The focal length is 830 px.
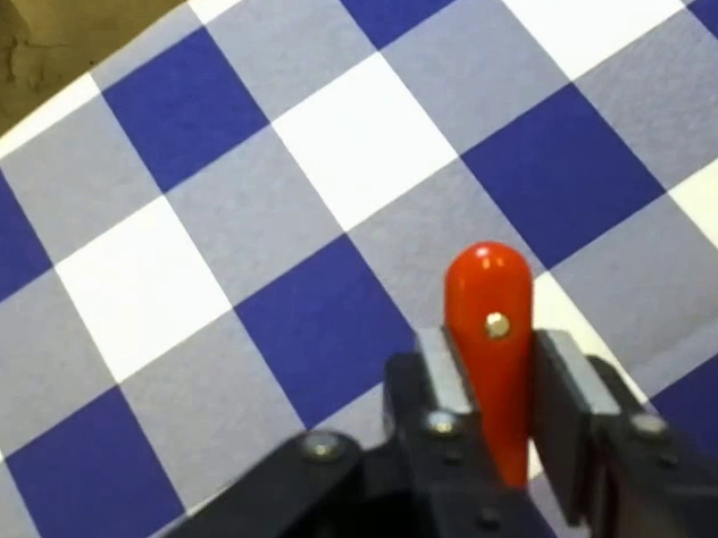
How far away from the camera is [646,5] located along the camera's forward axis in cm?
25.5

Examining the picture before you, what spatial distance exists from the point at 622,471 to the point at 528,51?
16.5cm

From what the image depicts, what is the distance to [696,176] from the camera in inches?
9.36

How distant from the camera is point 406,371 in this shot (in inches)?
6.21

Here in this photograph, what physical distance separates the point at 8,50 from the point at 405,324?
1.12 meters

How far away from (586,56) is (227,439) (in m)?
0.15

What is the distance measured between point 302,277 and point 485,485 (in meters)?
0.15

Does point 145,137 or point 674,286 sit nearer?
point 674,286

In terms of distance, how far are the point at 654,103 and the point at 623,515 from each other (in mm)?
154

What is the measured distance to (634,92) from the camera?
0.25m

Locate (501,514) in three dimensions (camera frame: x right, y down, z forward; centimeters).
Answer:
(1.7, 2.9, 9.8)

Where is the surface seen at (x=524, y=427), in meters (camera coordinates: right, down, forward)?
(0.034, 0.032, 0.170)

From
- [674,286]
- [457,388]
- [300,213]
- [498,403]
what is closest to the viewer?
[457,388]

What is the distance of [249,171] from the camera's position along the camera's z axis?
0.26 metres

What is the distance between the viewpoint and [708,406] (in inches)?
8.65

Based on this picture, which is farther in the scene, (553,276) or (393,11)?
(393,11)

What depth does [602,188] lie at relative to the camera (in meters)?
0.24

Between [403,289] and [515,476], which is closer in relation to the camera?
[515,476]

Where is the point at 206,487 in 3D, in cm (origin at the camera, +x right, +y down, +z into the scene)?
(-4.3, 6.2, 23.2)

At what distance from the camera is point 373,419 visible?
0.758 feet

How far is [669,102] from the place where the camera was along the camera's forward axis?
245 mm

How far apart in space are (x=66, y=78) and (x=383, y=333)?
3.415 ft

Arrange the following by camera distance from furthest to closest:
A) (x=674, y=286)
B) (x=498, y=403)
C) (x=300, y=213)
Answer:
(x=300, y=213) > (x=674, y=286) > (x=498, y=403)
